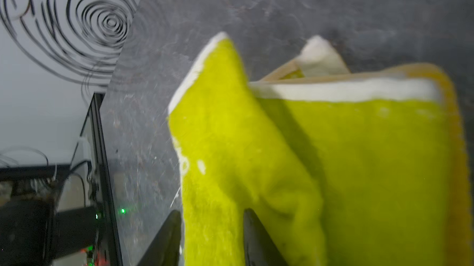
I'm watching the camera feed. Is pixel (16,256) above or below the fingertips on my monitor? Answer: below
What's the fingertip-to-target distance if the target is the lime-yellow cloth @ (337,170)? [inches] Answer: 2.5 in
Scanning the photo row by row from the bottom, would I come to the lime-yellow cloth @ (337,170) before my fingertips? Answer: no
